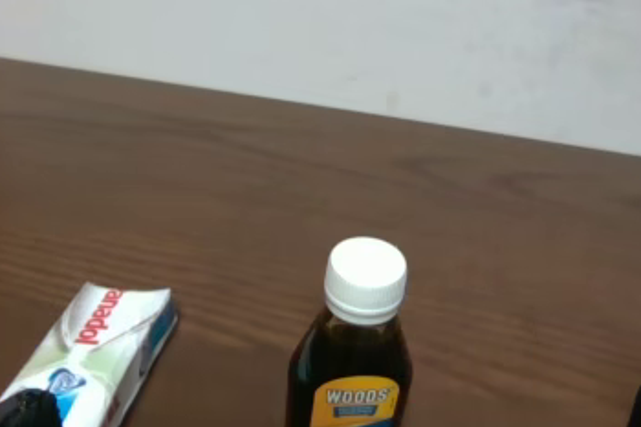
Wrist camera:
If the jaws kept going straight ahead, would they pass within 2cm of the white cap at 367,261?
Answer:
no
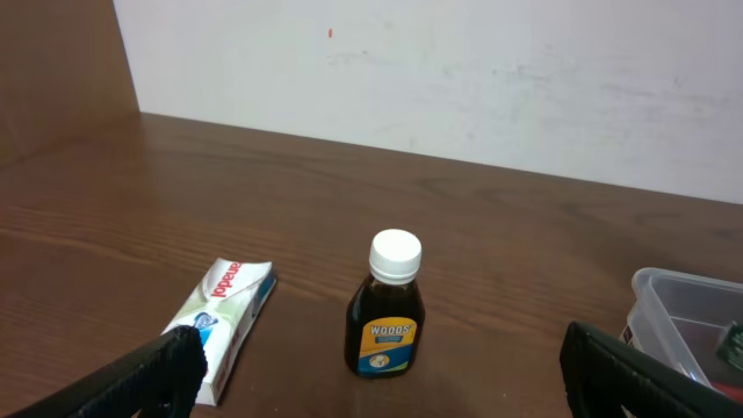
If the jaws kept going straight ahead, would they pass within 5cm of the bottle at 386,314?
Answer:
no
